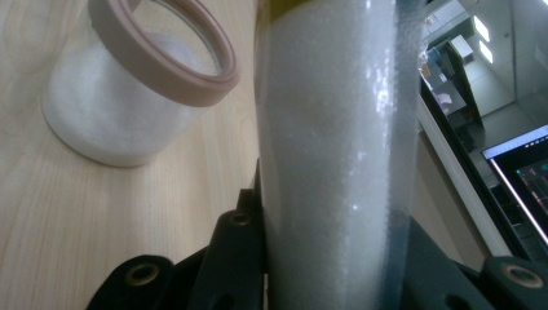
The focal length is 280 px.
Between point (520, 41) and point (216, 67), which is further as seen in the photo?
point (520, 41)

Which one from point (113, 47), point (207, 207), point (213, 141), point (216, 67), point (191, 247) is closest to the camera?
point (113, 47)

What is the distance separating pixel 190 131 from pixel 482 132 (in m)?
3.350

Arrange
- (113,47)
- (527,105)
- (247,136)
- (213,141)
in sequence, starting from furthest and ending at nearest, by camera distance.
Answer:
(527,105) → (247,136) → (213,141) → (113,47)

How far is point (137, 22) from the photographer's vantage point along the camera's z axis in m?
0.117

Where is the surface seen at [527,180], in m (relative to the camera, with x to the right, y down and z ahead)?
(2.188, 0.218, 2.398)

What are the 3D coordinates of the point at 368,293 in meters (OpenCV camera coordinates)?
(0.021, 0.030, 0.060)

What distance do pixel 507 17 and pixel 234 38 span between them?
3368 mm

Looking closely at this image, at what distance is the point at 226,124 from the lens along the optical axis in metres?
0.298

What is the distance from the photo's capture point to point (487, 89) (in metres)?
2.828

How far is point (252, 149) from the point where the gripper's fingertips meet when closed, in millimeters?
203

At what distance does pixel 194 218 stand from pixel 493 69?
3.555 meters

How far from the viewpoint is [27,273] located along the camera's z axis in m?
0.127

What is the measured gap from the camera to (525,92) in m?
2.675

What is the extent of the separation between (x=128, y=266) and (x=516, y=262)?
87 millimetres

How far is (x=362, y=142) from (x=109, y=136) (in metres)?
0.151

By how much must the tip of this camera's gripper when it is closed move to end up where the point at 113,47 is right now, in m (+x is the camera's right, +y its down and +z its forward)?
(-0.077, -0.053, 0.007)

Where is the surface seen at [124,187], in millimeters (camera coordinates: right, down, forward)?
(-96, 21, 180)

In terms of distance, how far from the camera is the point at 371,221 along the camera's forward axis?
0.060m

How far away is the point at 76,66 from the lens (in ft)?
0.446

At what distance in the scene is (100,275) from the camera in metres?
0.147

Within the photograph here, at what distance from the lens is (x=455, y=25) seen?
2705 mm

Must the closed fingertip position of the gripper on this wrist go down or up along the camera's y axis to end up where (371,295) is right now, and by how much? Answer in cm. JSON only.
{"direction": "down", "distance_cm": 2.4}

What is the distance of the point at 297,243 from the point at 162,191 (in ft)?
0.527

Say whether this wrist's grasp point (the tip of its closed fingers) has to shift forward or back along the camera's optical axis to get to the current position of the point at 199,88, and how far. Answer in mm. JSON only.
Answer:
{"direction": "forward", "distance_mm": 26}

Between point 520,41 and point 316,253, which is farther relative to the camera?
point 520,41

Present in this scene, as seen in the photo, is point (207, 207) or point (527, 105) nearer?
point (207, 207)
